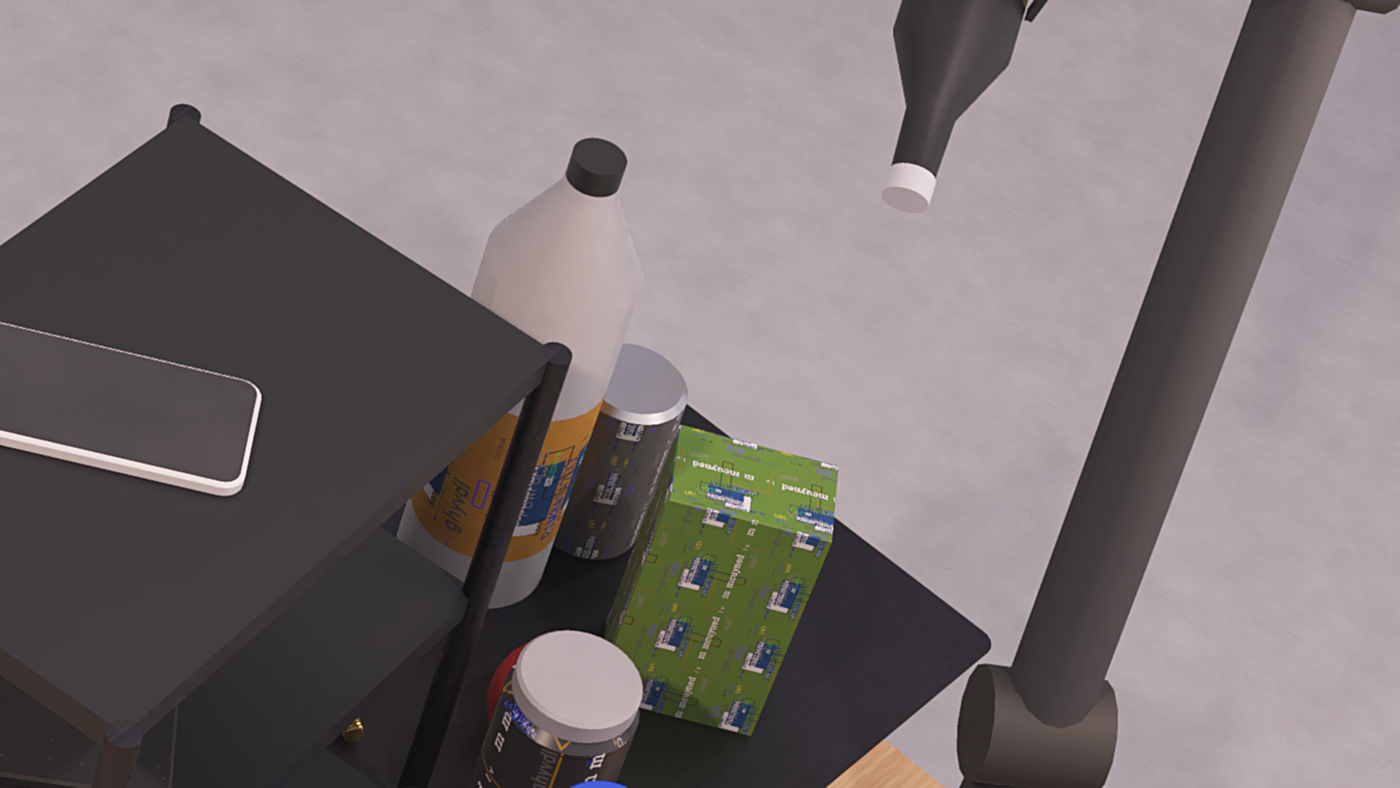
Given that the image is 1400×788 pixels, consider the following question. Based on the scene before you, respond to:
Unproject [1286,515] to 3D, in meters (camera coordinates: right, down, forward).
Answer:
(0.593, 0.123, 3.926)

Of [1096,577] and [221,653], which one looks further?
[1096,577]

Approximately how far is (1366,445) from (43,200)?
4.521ft

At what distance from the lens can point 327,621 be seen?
1.944 m

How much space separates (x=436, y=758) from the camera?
81.43 inches

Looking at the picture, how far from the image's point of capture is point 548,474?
2.173 meters

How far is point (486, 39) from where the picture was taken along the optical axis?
13.566ft

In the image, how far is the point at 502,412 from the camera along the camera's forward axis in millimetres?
1849

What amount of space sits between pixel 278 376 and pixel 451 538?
16.13 inches

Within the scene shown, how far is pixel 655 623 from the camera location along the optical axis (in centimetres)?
217.0

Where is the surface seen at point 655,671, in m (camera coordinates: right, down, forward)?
(-0.025, 0.157, 2.195)

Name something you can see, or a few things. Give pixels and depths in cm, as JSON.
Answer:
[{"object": "jar", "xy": [561, 715], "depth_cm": 199.6}, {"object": "box", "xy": [722, 575], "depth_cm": 214.0}]

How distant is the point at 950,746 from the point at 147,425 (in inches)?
74.95

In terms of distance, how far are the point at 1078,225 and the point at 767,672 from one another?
205.1cm

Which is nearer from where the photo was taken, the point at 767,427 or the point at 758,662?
the point at 758,662

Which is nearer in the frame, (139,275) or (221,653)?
(221,653)

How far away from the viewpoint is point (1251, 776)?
3.646 m

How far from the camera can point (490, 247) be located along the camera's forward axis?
2.105 metres
